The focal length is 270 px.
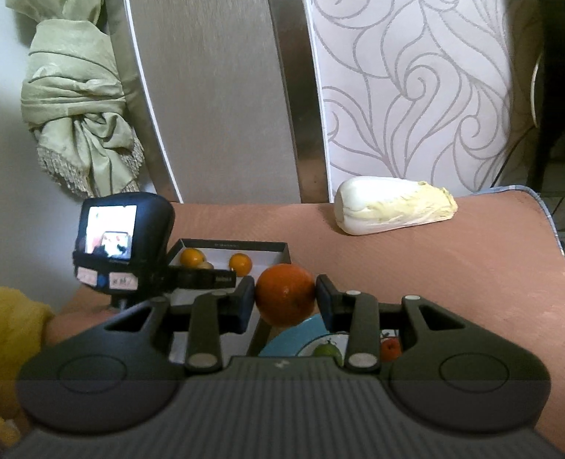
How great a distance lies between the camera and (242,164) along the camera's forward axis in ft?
1.706

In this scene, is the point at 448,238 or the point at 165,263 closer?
the point at 165,263

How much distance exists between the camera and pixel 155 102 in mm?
464

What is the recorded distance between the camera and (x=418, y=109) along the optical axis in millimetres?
445

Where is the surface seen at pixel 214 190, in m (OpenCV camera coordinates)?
(-0.145, -0.082, 0.568)

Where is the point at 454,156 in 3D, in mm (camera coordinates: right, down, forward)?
(366, -150, 483)

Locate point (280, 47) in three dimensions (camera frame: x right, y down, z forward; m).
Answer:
(-0.003, -0.292, 0.372)

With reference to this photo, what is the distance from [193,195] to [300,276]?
0.502 meters

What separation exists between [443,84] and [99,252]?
0.586 meters

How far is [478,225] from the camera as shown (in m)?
0.363

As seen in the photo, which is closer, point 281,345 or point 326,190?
point 281,345

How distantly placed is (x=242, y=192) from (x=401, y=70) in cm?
40.1

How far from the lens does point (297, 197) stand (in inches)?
21.38

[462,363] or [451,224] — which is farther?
[451,224]

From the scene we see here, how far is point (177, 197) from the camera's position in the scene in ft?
1.935

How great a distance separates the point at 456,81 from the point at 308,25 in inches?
11.97

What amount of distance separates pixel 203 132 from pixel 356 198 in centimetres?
32.1

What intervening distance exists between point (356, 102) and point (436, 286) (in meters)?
0.356

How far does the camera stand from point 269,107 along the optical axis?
1.457 feet

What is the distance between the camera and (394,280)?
1.042 feet

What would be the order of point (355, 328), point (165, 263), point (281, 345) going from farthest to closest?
point (281, 345), point (165, 263), point (355, 328)

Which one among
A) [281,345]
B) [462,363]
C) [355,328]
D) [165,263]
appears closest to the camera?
[462,363]

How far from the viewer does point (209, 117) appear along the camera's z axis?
0.472 meters
